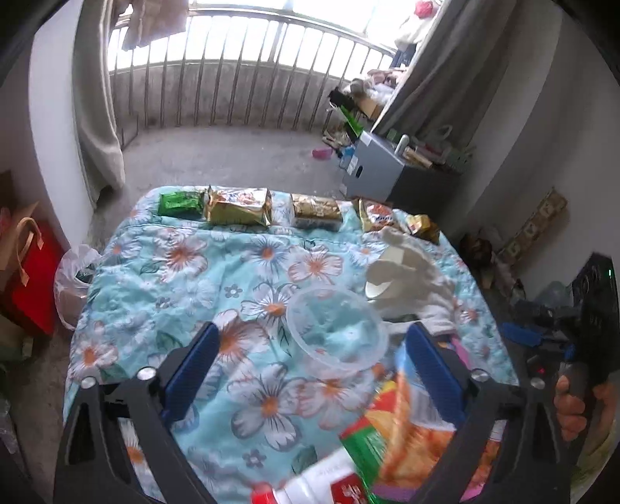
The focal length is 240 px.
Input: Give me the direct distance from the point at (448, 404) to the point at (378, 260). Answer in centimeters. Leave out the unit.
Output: 15.8
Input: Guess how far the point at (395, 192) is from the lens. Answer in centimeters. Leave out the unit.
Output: 102.9
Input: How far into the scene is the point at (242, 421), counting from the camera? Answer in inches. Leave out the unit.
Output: 6.0
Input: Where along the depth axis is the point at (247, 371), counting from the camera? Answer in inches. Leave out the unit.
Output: 7.1
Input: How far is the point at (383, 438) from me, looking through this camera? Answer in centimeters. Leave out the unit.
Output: 10.9
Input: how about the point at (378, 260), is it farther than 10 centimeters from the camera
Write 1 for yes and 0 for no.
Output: 1
